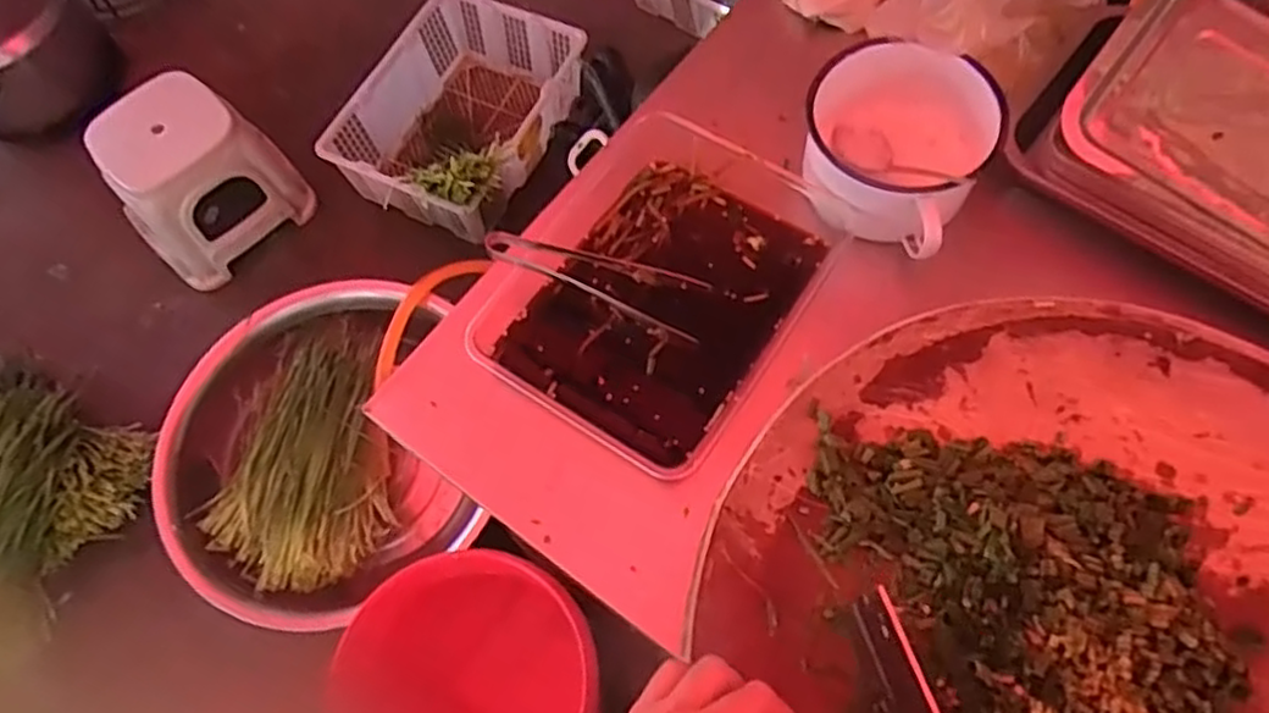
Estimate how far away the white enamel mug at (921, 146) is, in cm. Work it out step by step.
Edge pixels: (908, 41), (909, 257)
Actual span ≈ 17.6 cm
Span in the image = sqrt((909 - 908)^2 + (257 - 41)^2) = 216 px
Focal length ≈ 830 px
Depth = focal length * actual span / span in the image = 830 * 17.6 / 216 = 67.6 cm
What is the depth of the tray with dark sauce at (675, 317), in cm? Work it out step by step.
Edge pixels: (729, 140), (550, 408)
Actual span ≈ 25.5 cm
Span in the image = sqrt((729 - 550)^2 + (408 - 140)^2) = 322 px
Depth = focal length * actual span / span in the image = 830 * 25.5 / 322 = 65.7 cm
